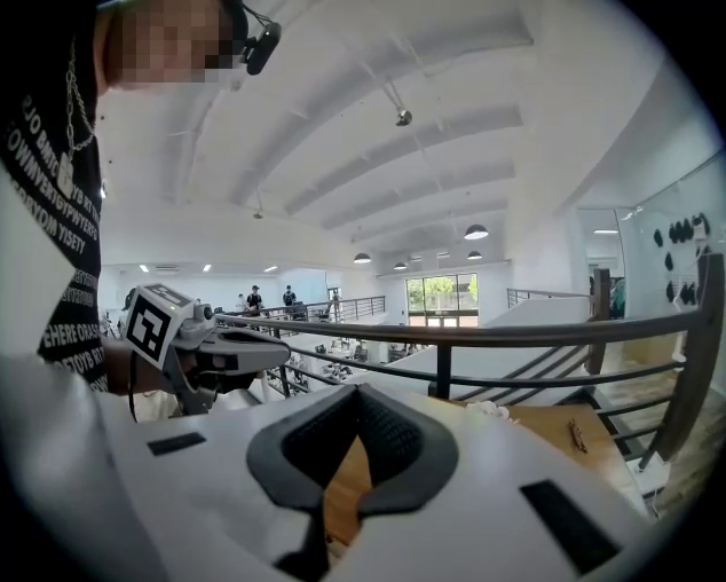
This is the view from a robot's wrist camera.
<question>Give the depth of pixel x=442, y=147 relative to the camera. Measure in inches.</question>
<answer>99.0 inches</answer>
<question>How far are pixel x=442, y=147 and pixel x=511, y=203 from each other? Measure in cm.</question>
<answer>286.2 centimeters</answer>
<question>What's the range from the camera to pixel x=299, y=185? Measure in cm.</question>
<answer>351.1 centimeters</answer>
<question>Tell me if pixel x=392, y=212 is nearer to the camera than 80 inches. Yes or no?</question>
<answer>no</answer>
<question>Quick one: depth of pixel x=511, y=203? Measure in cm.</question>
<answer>366.2 centimeters</answer>
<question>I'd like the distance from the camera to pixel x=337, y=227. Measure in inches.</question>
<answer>209.6 inches</answer>
